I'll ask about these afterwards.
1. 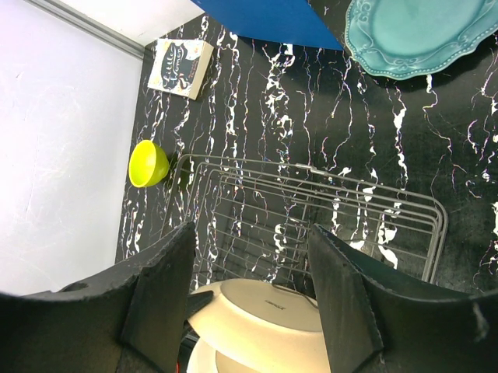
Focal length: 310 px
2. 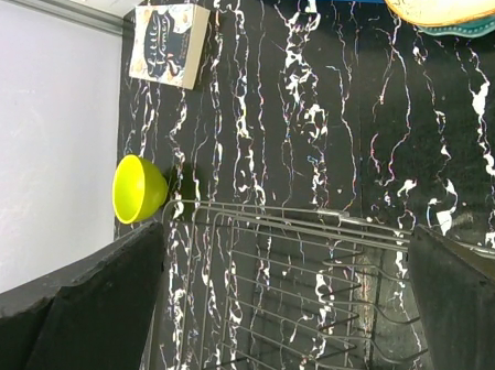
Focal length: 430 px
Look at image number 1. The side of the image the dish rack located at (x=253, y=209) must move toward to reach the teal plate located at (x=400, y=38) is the right.
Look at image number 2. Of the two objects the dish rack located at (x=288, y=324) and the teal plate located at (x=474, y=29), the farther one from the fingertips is the dish rack.
